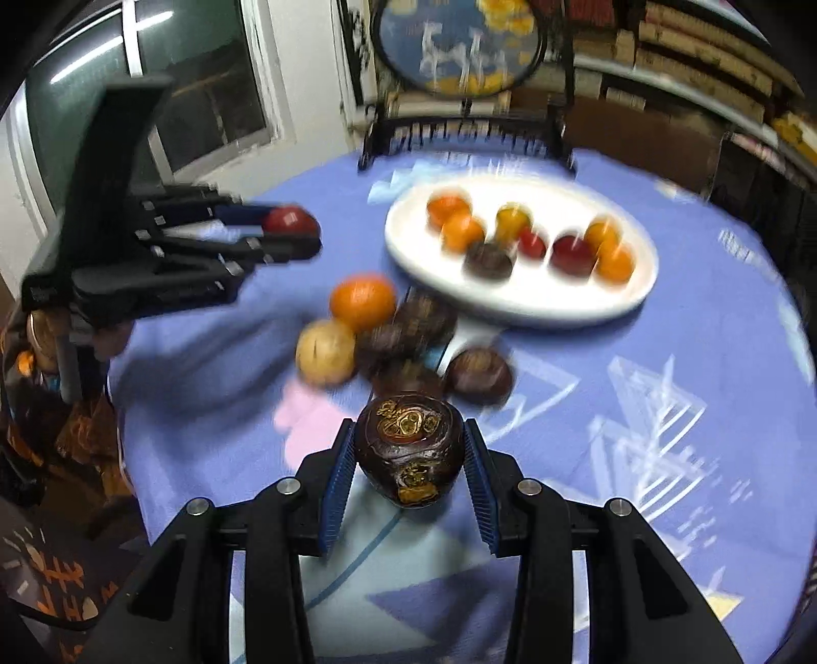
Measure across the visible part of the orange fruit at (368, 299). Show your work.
Physical span ≈ 4.5 cm
Opposite edges: (334, 317), (393, 286)
Span in pixels = √((393 − 334)² + (317 − 286)²) = 67 px
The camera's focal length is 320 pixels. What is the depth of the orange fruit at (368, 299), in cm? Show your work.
Distance from the camera = focal length × physical span ÷ span in pixels = 320 × 4.5 ÷ 67 = 21.5 cm
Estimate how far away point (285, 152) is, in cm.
113.9
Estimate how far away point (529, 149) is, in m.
0.479
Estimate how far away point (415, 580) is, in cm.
11.6
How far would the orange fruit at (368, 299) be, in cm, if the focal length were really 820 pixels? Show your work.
Distance from the camera = focal length × physical span ÷ span in pixels = 820 × 4.5 ÷ 67 = 55.1 cm
